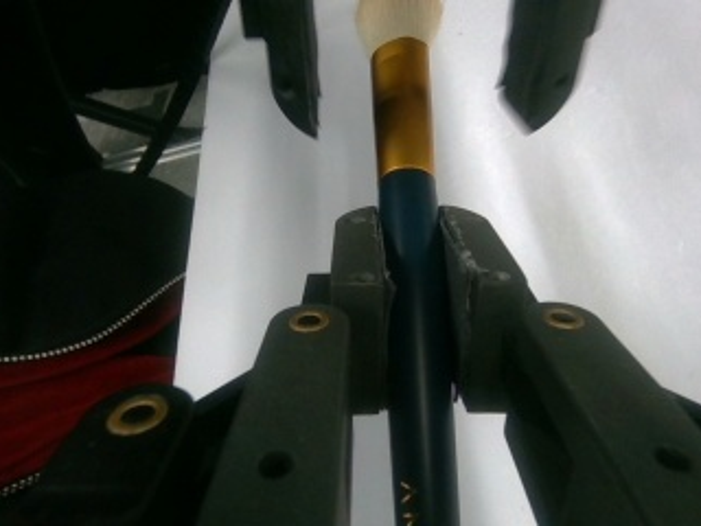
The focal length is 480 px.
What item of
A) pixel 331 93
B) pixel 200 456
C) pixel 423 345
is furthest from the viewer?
pixel 331 93

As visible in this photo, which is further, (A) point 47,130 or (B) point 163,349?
(A) point 47,130

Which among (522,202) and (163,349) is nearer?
(522,202)

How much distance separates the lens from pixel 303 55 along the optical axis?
9.2 centimetres

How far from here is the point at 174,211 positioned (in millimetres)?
280

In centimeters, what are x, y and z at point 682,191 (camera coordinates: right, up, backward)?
(13.0, 2.8, -17.9)

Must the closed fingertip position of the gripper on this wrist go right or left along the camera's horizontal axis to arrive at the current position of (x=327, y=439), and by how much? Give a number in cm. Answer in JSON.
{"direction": "left", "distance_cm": 1.7}

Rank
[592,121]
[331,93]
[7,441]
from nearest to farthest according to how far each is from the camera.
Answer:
[7,441]
[592,121]
[331,93]

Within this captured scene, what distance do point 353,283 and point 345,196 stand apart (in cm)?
14.9

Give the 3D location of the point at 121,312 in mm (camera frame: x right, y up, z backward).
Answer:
(-104, -23, -222)

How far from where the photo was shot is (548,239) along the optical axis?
0.183m

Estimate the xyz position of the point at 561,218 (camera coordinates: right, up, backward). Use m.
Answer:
(0.085, 0.018, -0.187)

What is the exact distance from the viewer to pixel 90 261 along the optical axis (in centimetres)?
25.0

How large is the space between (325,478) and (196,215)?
21.1 cm

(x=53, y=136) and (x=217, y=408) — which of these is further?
(x=53, y=136)

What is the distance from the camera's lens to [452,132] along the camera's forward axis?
226mm

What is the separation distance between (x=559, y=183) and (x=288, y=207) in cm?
12.2

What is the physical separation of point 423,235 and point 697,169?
0.506ft

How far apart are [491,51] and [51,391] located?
0.258 metres

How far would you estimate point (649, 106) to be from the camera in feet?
0.668

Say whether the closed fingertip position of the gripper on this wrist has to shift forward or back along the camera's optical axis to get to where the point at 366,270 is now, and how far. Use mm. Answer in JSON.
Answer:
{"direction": "back", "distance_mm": 31}

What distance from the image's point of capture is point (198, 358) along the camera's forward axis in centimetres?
19.6

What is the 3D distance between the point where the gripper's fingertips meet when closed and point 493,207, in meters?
0.102

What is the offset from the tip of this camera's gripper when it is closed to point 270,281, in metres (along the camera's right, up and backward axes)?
(-0.049, -0.002, -0.095)

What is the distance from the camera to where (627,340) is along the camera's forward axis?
0.512 ft

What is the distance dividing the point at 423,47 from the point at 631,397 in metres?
0.089

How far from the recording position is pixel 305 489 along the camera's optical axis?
0.152ft
